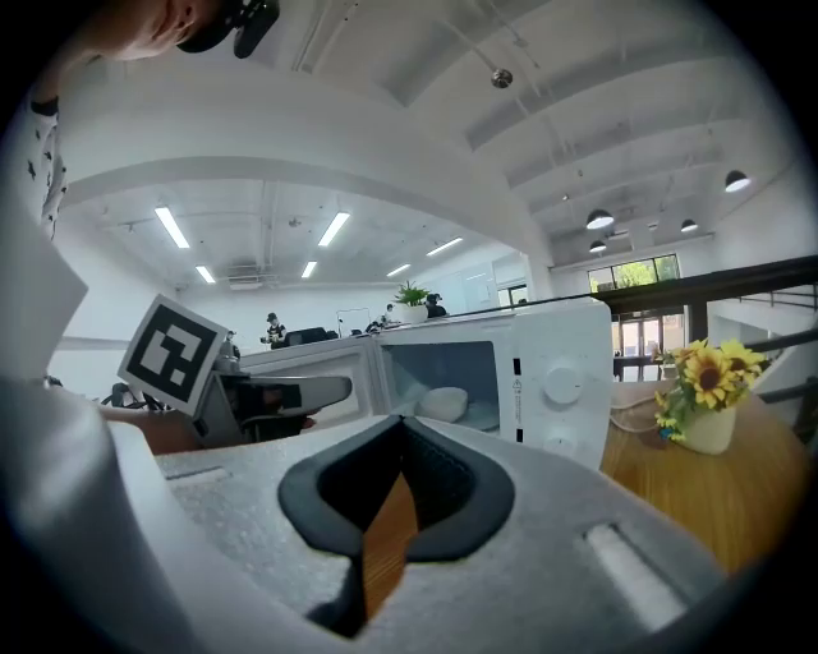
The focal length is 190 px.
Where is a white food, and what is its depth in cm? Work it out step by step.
Location: (444, 403)
Endpoints: (418, 404), (467, 404)
Apparent size = 467 - 418 = 49 px
Real size ≈ 10.0 cm
Depth = focal length · real size / apparent size = 190 · 10.0 / 49 = 38.8 cm
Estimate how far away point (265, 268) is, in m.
4.238
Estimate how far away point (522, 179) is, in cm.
289.6
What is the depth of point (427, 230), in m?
4.294
